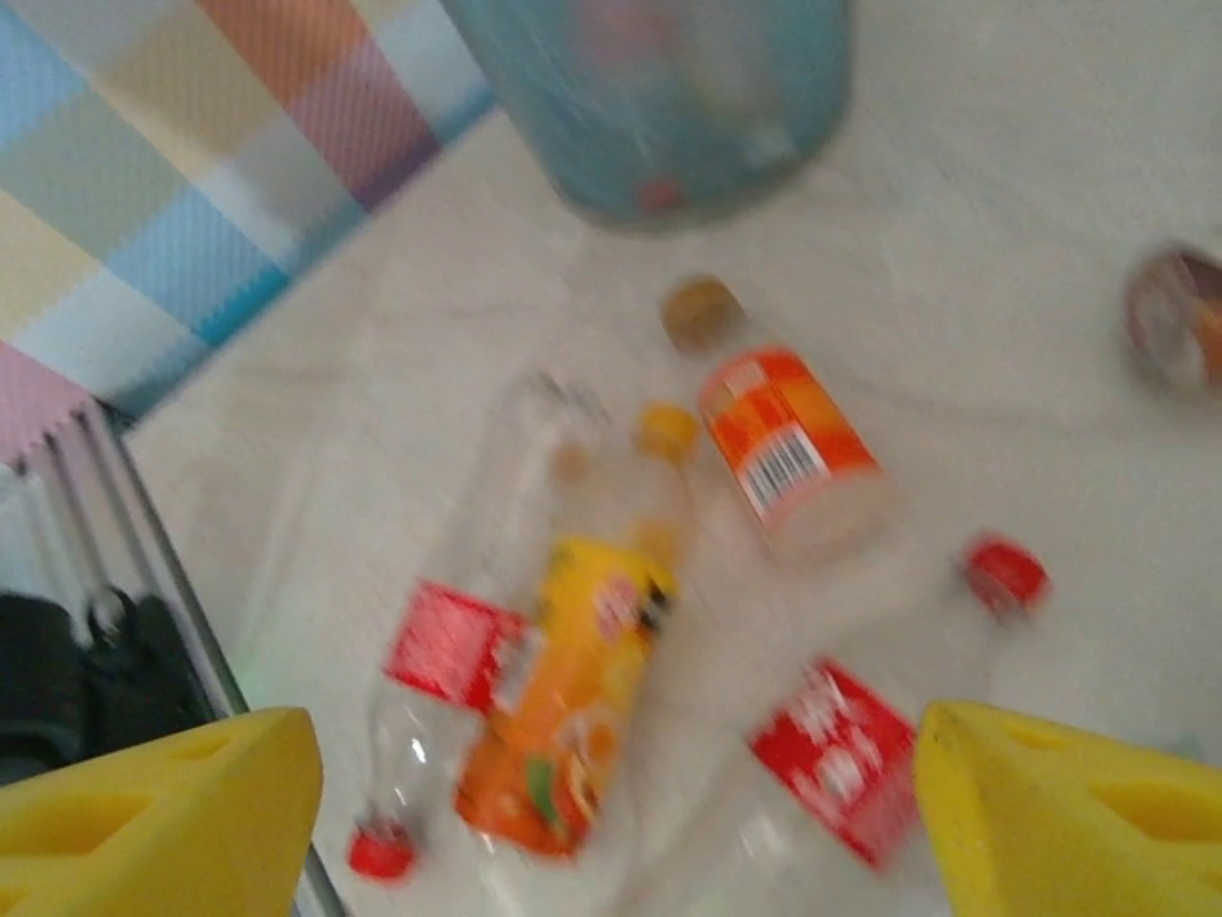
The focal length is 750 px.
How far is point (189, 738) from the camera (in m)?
0.08
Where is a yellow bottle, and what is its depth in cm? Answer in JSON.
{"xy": [562, 707], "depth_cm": 29.7}
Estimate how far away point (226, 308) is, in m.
0.62
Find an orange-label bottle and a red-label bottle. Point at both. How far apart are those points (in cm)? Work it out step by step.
Orange-label bottle: at (793, 447), depth ≈ 31.1 cm
Red-label bottle: at (430, 669), depth ≈ 32.6 cm
Offset in the image plane ≈ 18.1 cm
Depth offset = 32.6 - 31.1 = 1.5 cm
Total distance = sqrt(offset in the image plane^2 + depth offset^2) = sqrt(18.1^2 + 1.5^2) = 18.2 cm
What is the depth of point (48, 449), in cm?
58.4
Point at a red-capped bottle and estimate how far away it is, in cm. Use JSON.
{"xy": [831, 744], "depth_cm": 25.7}
